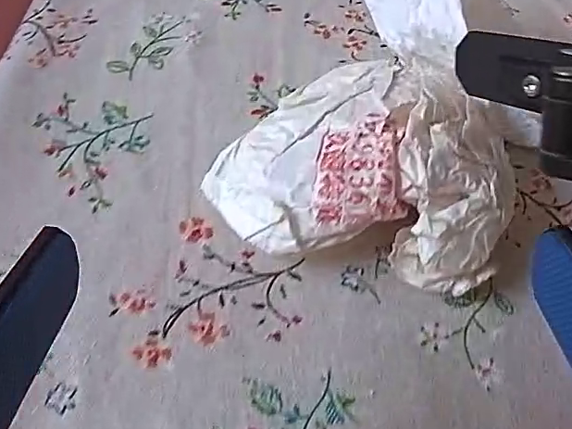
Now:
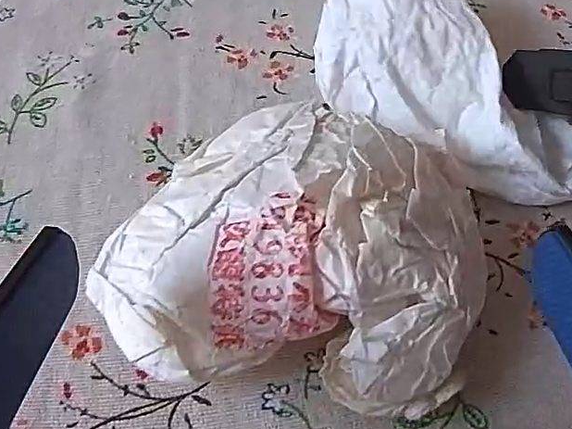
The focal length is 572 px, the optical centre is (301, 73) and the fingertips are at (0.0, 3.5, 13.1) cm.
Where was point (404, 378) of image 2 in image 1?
[456, 254]
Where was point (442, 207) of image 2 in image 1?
[486, 137]
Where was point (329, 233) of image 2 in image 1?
[408, 141]
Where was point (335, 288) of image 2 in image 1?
[411, 180]
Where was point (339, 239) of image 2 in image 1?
[415, 145]
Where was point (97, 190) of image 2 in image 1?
[209, 119]
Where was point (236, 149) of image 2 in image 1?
[331, 89]
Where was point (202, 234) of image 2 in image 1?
[309, 142]
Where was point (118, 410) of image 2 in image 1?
[226, 281]
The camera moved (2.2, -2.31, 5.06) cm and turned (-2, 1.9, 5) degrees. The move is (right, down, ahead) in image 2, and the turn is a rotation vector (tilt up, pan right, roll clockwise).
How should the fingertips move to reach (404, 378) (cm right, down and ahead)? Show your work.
Same point in image 1: (456, 254)
Lens distortion: too large to triangulate
Depth by eye ~ 11.1 cm
Right of the camera ~ 2.2 cm
Down from the camera ~ 6.7 cm
From the fingertips = (right, down, depth) - fingertips = (2.2, 6.7, 11.1) - (0.0, 3.5, 13.1) = (2.2, 3.2, -2.0) cm
If I closed now, would that point be between the fingertips? no
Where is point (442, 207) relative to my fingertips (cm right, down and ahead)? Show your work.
Same point in image 1: (486, 137)
Lens distortion: small
With the camera's turn undone = (486, 137) rotated by (2, -1.9, -5) degrees = (469, 101)
Shift in y = 101 - 207 = -106 px
Pixels from centre = 101 - 73 = 28 px
Depth = (focal length * move down - pixels from centre * move ahead) / shift = (572 * (-2.31) - 28 * 5.06) / (-106) = (-1321.32 - 141.68) / (-106) = -1463 / (-106) = 13.8 cm
Right of the camera = (x - centre x) * depth / focal length = (442 - 301) * 13.8 / 572 = 3.4 cm
Down from the camera = (y - centre y) * depth / focal length = (207 - 73) * 13.8 / 572 = 3.2 cm
From the fingertips = (right, down, depth) - fingertips = (3.4, 3.2, 13.8) - (0.0, 3.5, 13.1) = (3.4, -0.3, 0.7) cm
If I closed now, would that point be between the fingertips? maybe
